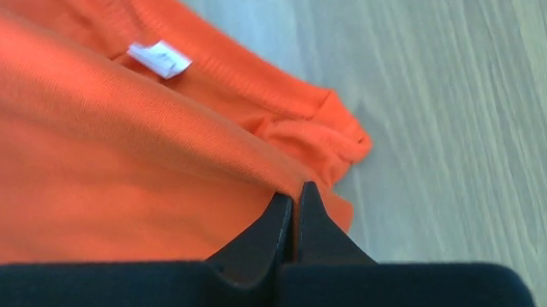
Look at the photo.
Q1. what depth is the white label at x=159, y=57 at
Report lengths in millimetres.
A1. 246 mm

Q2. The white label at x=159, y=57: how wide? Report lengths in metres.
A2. 0.019 m

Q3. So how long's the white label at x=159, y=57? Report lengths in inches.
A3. 1.1 in

